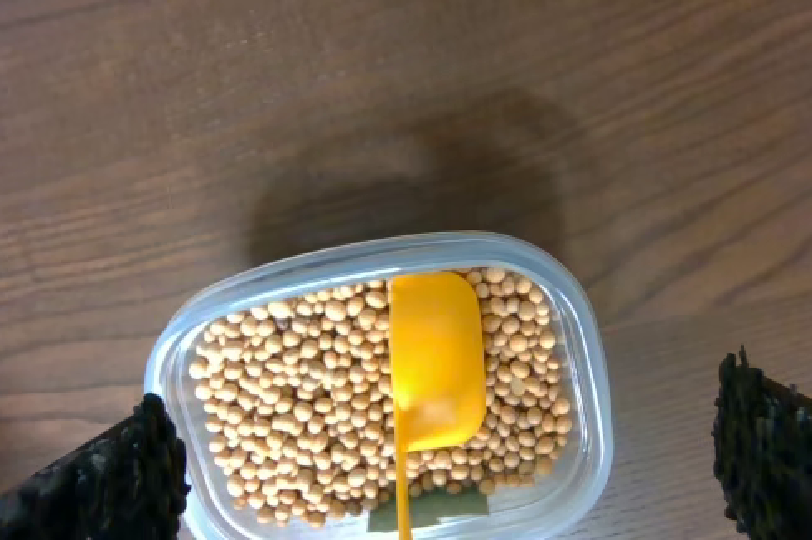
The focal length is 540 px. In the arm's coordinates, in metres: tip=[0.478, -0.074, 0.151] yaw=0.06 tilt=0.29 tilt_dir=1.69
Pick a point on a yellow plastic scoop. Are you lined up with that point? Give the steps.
Yellow plastic scoop: at (435, 340)
Spot straight below the gripper: (433, 303)
Gap right in the picture ≈ 0.000 m
Gap up in the picture ≈ -0.012 m
Picture right, in the arm's axes = (cos(yaw), sin(yaw)) = (cos(0.06), sin(0.06)) = (0.998, 0.060)
Picture up, in the arm's axes = (-sin(yaw), cos(yaw)) = (-0.060, 0.998)
Move = gap right × picture right + gap up × picture up = 0.000 × (0.998, 0.060) + (-0.012) × (-0.060, 0.998) = (0.001, -0.012) m
Goal = tip + move = (0.478, -0.074) + (0.001, -0.012) = (0.479, -0.086) m
Distance to move = √(0.001² + (-0.012)²) = 0.012 m
Lined up (within 0.02 m)? 0.012 < 0.02, so yes
